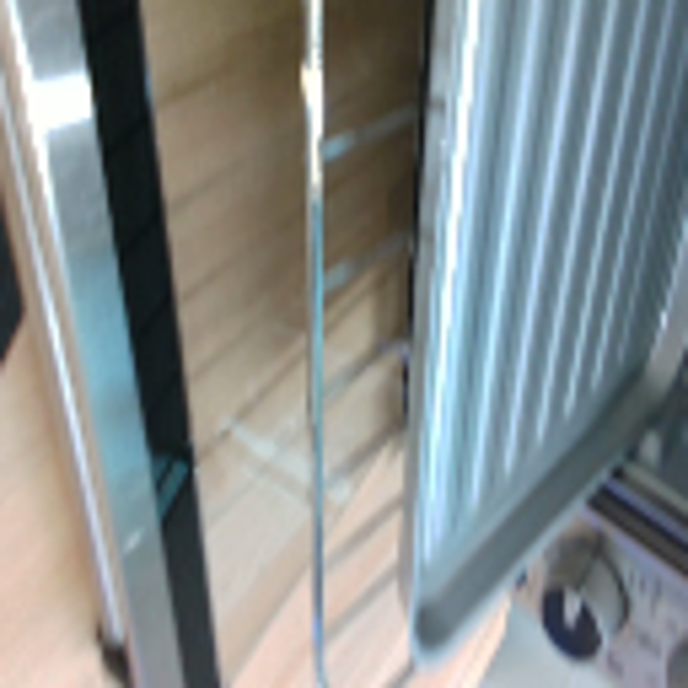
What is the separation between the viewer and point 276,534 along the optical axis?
311 millimetres

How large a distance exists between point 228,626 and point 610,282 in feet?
0.649

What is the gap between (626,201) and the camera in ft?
0.798

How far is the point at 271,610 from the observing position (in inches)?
12.97

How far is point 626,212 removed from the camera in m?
0.246

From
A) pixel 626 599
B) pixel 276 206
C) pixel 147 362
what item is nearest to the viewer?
pixel 147 362

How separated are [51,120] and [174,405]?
0.068 m

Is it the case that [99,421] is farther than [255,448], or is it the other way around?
[255,448]

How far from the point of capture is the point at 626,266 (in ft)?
0.856

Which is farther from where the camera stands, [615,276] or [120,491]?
[615,276]

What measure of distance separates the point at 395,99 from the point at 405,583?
0.512 feet

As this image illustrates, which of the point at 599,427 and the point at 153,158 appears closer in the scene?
the point at 153,158

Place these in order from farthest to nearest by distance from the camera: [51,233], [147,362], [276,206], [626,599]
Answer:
[626,599], [276,206], [147,362], [51,233]

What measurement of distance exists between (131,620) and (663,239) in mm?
228

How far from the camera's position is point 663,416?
30.3cm

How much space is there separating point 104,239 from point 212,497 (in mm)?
138

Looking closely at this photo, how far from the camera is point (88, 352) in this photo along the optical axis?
150 mm

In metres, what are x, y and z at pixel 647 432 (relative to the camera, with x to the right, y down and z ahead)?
(0.137, 0.031, 0.304)

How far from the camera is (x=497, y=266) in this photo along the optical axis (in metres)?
0.202

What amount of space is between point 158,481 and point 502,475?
12.9 cm

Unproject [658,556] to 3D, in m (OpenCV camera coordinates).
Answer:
(0.133, 0.068, 0.285)

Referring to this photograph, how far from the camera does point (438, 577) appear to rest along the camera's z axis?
0.775 feet

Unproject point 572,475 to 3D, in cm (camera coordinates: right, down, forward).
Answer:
(9.4, 4.1, 27.5)
